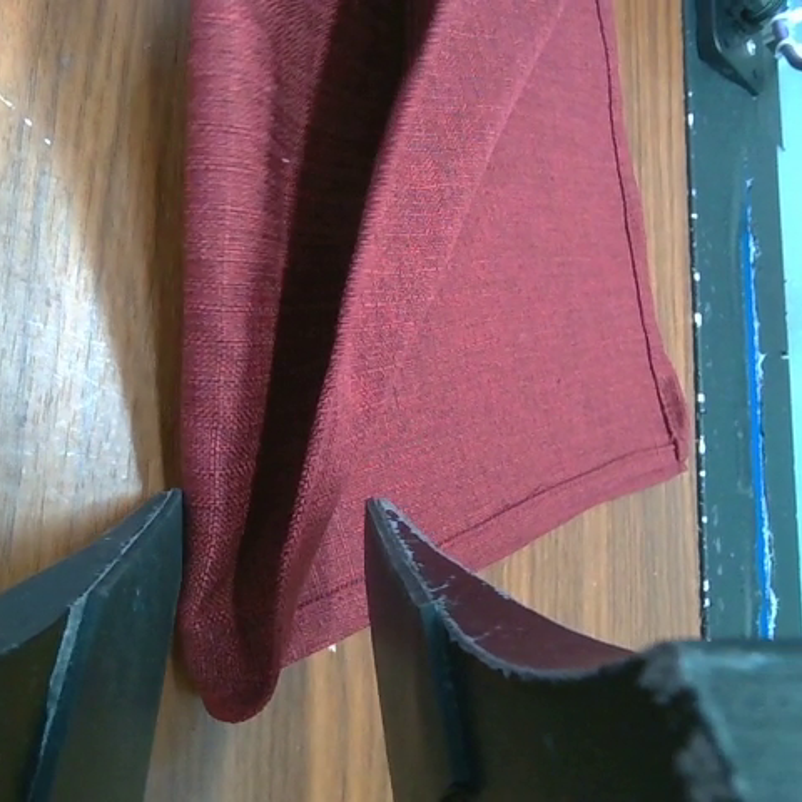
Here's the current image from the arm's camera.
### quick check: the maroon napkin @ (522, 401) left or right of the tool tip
right

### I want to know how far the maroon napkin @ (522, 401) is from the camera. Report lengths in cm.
23.4

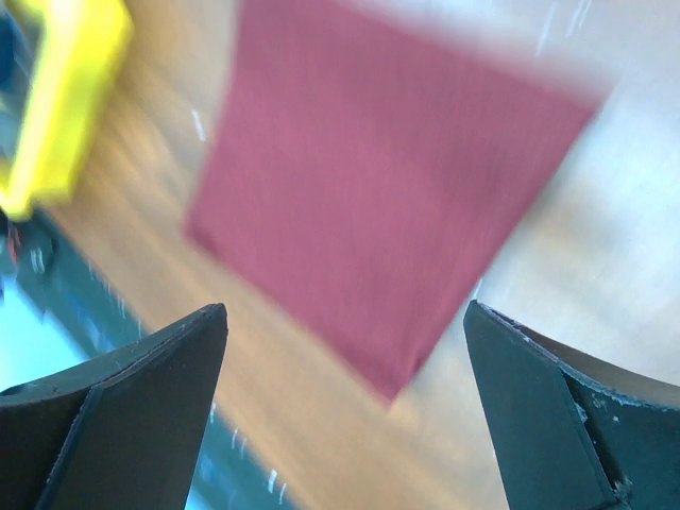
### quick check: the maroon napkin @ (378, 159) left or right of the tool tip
right

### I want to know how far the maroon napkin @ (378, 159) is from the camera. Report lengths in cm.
30.0

